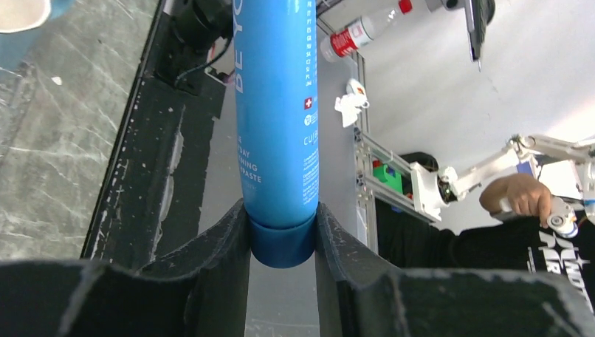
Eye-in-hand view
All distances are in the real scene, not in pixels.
How distant is point 117,21 from point 494,251?
1026 mm
Can you tell how far point 415,41 is from the camera?
1122 mm
Is it point 117,21 or point 266,139 that's closer to the camera?
point 266,139
I need to know if point 546,77 is closer than 3000 mm to the camera. True or false?
true
Of point 494,251 and point 148,122, which lies nearer to the camera?
point 148,122
What's the distance to point 511,86 from the camera position?
1324 mm
Could you work out the distance between point 148,122 and point 511,86?
1450 mm
